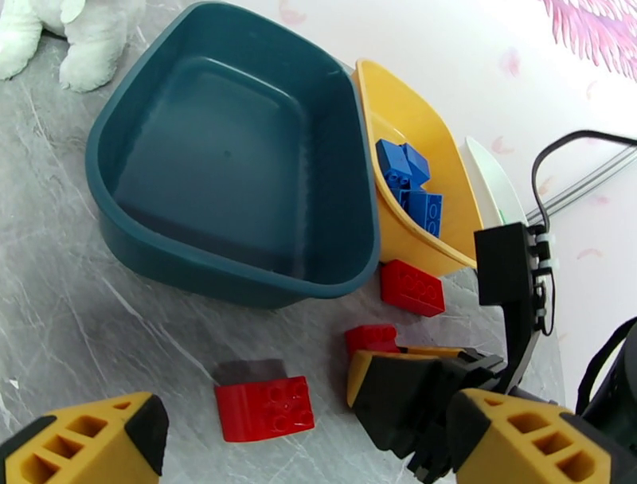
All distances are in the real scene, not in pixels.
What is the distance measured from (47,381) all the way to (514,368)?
23.4 centimetres

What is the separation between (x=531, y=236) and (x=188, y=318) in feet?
0.630

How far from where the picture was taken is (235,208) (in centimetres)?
22.1

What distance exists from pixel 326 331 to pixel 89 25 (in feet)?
0.908

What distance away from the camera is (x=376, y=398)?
175 millimetres

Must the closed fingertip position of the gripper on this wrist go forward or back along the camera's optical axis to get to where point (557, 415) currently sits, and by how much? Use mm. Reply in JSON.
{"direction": "back", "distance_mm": 31}

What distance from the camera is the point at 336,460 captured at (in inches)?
7.26

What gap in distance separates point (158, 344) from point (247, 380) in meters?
0.054

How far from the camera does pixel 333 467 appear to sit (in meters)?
0.181

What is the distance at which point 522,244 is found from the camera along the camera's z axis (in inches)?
5.56

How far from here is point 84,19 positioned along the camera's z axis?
0.137m

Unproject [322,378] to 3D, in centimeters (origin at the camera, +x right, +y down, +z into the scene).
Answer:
(0.8, 8.4, 20.7)

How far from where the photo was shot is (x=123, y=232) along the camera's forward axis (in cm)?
11.0

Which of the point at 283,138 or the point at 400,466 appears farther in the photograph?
the point at 283,138

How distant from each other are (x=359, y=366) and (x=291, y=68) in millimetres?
263

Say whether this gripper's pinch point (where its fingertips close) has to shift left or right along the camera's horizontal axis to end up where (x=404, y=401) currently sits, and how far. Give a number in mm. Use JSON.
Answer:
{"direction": "right", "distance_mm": 48}

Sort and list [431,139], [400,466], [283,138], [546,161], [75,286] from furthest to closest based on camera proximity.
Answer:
[546,161] → [431,139] → [283,138] → [400,466] → [75,286]

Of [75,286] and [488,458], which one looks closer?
[488,458]

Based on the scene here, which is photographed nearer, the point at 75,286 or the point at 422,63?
the point at 75,286

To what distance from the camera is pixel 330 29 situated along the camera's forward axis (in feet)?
1.325

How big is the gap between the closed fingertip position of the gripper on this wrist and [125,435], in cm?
5.6

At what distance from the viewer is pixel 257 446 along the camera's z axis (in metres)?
0.163

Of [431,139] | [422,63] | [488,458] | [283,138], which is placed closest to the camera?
[488,458]

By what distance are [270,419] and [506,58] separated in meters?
0.594

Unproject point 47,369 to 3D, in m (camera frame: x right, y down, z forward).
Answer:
(-0.129, 0.059, 0.115)

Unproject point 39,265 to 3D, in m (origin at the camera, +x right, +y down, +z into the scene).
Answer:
(-0.144, 0.008, 0.132)

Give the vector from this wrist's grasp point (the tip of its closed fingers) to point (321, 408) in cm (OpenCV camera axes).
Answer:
(0.5, 5.3, 10.6)
